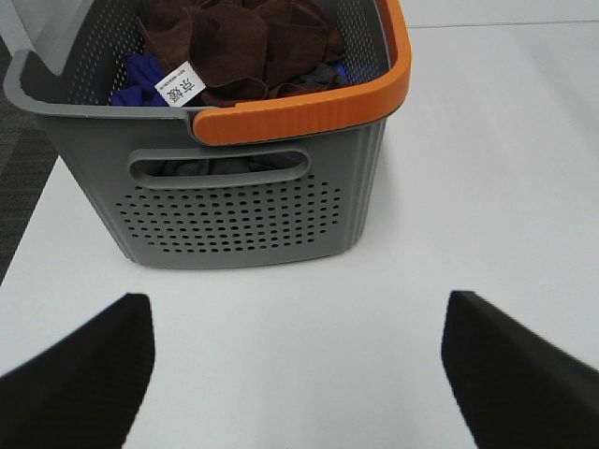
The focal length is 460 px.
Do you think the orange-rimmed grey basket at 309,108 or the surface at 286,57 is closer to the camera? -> the orange-rimmed grey basket at 309,108
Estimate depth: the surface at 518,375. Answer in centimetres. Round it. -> 9 centimetres
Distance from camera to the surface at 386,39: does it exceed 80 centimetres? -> no
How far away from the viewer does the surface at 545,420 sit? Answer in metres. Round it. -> 0.08 metres
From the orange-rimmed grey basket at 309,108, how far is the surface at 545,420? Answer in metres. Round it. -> 0.22 metres
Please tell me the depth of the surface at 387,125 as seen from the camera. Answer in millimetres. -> 551 millimetres
